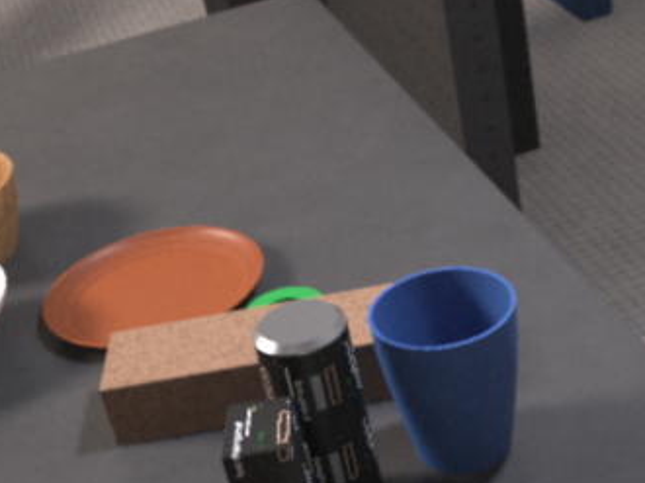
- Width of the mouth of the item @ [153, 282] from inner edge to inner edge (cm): 17.0
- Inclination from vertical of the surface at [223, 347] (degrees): 90
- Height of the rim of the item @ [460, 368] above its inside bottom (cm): 9.7
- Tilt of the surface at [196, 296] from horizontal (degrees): 0
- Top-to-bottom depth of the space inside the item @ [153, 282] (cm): 1.1
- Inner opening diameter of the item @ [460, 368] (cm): 8.3
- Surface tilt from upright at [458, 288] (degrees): 4
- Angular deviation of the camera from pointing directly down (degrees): 62
